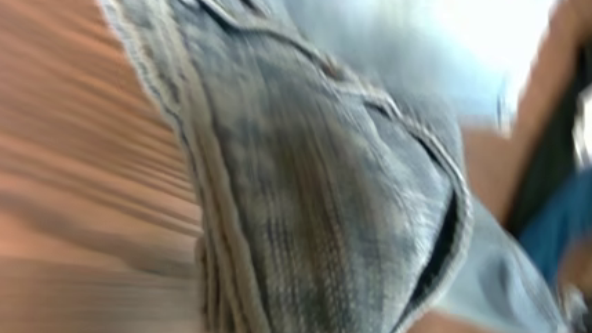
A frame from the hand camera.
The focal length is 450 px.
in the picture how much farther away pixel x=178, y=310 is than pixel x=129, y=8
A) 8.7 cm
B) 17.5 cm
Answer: A
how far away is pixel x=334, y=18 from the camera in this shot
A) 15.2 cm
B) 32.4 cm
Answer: B
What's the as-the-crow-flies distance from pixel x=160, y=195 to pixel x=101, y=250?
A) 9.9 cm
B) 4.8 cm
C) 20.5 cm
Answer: B
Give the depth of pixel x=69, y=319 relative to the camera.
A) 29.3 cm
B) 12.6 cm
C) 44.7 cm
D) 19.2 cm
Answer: A
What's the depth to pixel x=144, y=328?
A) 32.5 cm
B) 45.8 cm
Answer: A
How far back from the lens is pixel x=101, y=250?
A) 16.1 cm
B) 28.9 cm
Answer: B
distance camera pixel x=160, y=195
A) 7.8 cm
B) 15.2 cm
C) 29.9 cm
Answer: C
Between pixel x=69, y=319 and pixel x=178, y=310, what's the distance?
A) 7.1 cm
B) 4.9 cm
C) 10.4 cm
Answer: A
